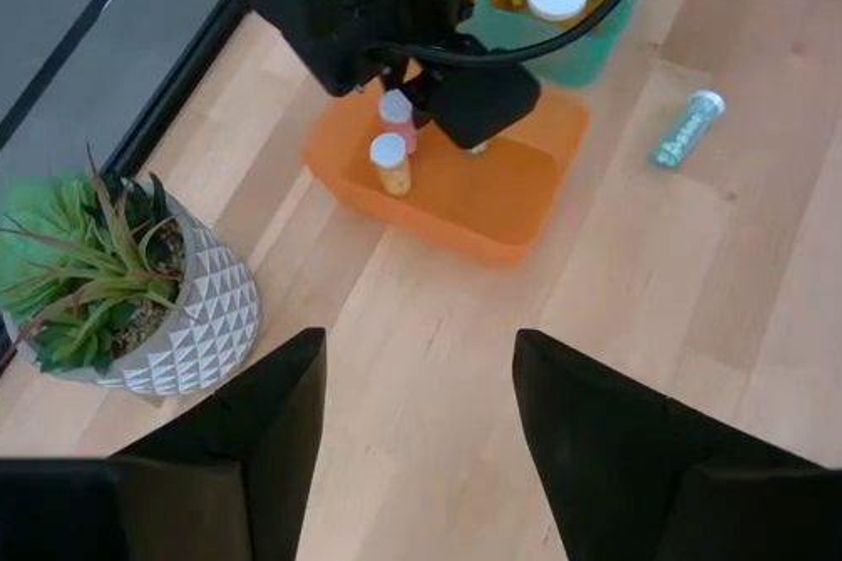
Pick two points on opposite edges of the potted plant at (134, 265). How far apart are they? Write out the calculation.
Actual size ≈ 12.3 cm
Edges: (39, 364), (187, 211)
Size in pixels = sqrt((187 - 39)^2 + (364 - 211)^2) = 213 px
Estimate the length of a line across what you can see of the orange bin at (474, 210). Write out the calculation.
Actual size ≈ 19.7 cm
Edges: (327, 107), (558, 188)
Size in pixels = sqrt((558 - 327)^2 + (188 - 107)^2) = 245 px
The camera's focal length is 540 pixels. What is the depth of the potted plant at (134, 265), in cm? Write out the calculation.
Depth = focal length * actual size / size in pixels = 540 * 12.3 / 213 = 31.2 cm
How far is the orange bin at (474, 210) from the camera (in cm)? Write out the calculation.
Depth = focal length * actual size / size in pixels = 540 * 19.7 / 245 = 43.4 cm
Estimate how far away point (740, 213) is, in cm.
41.0
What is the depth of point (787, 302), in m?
0.384
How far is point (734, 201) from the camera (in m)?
0.413
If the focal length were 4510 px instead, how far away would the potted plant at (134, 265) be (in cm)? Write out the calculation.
Depth = focal length * actual size / size in pixels = 4510 * 12.3 / 213 = 260.4 cm
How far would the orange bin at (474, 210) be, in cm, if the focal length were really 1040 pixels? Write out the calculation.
Depth = focal length * actual size / size in pixels = 1040 * 19.7 / 245 = 83.6 cm
